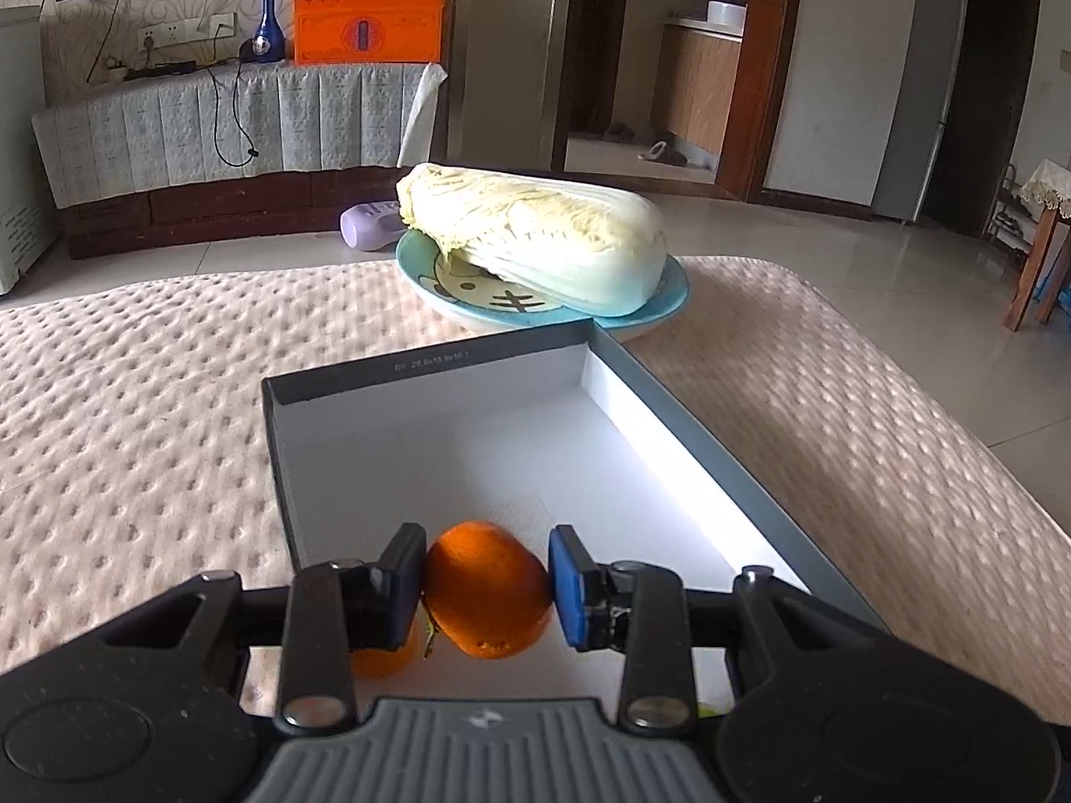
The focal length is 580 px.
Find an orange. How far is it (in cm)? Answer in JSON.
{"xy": [487, 590], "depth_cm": 13.5}
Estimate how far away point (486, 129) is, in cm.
191.4
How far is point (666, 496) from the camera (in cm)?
26.2
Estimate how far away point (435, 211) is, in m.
0.395
